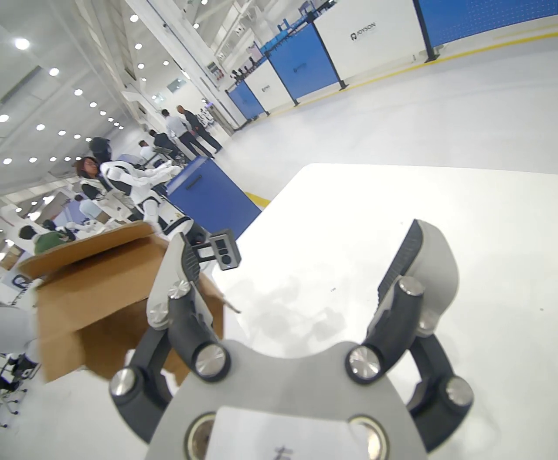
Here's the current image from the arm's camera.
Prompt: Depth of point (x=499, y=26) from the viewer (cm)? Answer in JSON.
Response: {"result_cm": 184.5}

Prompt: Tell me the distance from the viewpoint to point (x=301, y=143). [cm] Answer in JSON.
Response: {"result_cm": 297.9}

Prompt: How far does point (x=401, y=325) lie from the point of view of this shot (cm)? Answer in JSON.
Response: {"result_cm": 6.5}

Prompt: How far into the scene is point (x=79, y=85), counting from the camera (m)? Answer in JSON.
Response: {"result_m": 4.648}

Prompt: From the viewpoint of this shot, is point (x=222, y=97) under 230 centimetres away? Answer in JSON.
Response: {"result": false}

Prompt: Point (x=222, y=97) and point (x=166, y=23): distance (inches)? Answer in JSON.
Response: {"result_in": 73.1}

